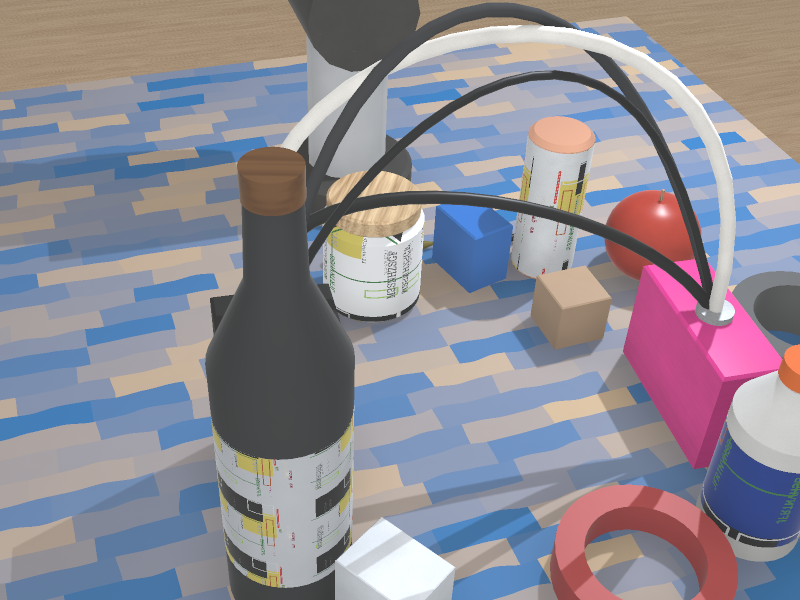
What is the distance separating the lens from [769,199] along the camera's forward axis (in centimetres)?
99.2

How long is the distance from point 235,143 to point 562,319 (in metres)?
0.41

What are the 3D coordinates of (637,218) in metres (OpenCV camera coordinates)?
(0.194, -0.067, 0.843)

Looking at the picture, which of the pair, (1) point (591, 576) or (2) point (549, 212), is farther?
(2) point (549, 212)

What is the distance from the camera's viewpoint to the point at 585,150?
80.0 cm

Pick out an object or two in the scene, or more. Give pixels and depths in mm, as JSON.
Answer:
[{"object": "jar", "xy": [374, 252], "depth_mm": 778}, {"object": "cube", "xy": [570, 307], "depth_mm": 789}]

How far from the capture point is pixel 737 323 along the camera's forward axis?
71.0 cm

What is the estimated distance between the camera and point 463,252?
0.85m

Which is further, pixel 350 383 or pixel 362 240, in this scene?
pixel 362 240

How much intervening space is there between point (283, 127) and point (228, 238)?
0.20m

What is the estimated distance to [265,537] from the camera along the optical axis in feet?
1.84

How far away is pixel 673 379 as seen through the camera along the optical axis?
735 mm

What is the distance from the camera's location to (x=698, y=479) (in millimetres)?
718

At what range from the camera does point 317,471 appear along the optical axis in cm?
53.5

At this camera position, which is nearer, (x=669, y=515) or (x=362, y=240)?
(x=669, y=515)

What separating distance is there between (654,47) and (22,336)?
2.657ft

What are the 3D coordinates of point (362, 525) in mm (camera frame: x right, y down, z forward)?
(-25, 148, 676)

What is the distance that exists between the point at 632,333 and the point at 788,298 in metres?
0.14
